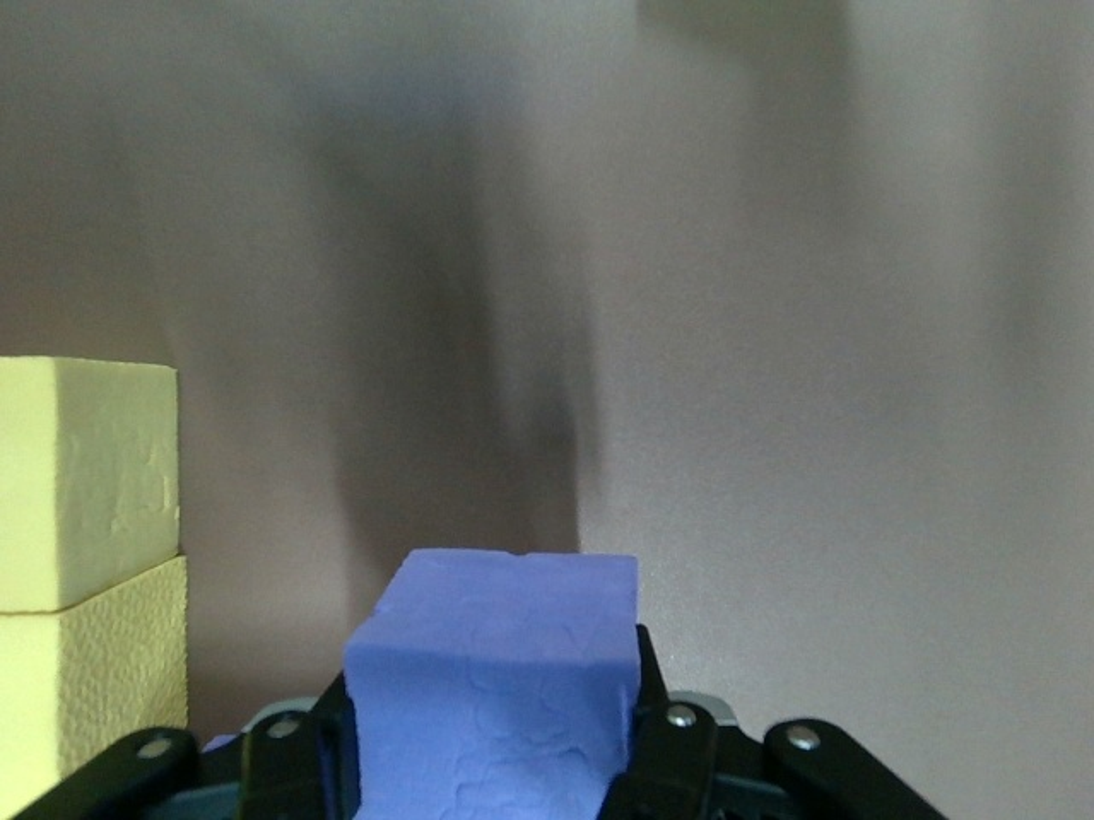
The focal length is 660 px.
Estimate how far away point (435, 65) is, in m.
0.217
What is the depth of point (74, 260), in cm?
21.4
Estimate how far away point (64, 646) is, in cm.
16.0
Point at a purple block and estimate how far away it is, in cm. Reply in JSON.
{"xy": [491, 665], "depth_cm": 11.9}
